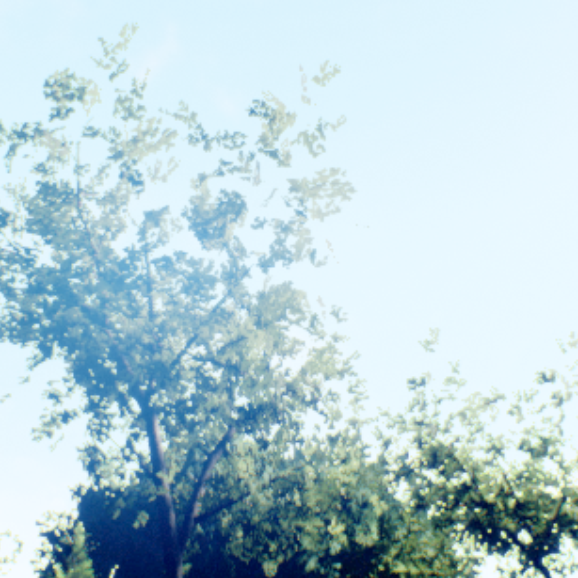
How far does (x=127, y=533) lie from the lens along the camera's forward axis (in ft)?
223

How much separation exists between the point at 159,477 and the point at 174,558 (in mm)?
2397

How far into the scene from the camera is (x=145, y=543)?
69.0m

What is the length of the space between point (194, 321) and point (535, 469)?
103 ft

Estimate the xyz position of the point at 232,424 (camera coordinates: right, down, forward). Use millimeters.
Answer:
(-2228, 5194, 23642)

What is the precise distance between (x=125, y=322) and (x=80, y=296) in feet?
13.6

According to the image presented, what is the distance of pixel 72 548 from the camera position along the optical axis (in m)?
51.7

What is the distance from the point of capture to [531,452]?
39.9 metres

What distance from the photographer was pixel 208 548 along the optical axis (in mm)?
63285

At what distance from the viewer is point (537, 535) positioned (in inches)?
1593

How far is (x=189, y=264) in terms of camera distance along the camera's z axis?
1927 cm

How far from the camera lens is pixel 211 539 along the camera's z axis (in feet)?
207

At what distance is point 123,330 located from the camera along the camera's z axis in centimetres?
1798

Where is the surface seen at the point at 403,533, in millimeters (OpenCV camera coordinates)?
(11293, 24192, 62243)

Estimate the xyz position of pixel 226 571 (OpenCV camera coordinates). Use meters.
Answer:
(-6.37, 28.22, 62.42)

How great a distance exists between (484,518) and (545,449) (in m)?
7.49
